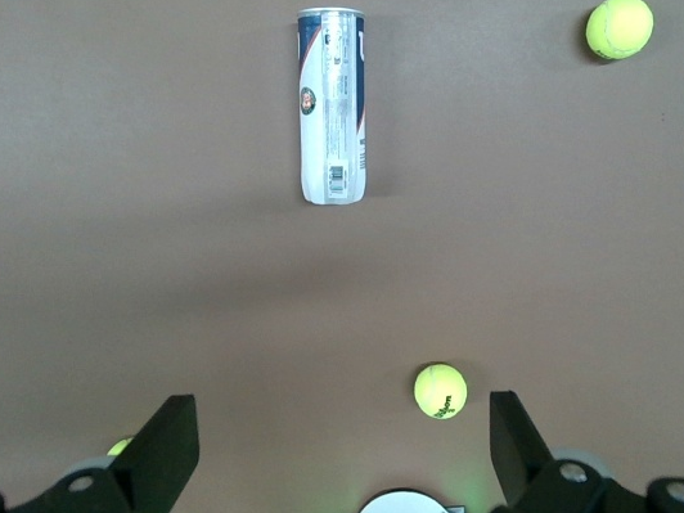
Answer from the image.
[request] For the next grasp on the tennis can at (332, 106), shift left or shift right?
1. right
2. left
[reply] 2. left
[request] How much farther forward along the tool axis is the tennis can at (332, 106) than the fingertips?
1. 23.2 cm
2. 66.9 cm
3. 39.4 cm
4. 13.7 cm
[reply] 3. 39.4 cm
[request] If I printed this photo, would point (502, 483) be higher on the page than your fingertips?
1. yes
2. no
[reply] 2. no
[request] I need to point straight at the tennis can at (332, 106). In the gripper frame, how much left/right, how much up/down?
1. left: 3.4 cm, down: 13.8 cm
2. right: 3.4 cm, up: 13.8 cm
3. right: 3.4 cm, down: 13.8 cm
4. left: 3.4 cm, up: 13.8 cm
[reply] 4. left: 3.4 cm, up: 13.8 cm
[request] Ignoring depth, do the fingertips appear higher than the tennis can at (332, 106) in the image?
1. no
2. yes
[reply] 1. no
